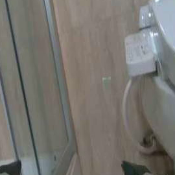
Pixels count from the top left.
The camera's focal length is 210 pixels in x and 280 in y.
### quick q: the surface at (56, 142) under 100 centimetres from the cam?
Yes

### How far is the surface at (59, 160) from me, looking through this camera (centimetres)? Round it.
84 centimetres

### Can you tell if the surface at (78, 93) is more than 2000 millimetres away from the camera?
No

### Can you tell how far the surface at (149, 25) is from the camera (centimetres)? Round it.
72 centimetres

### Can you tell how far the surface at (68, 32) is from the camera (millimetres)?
956 millimetres

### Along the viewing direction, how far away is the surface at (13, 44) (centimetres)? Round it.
62 centimetres

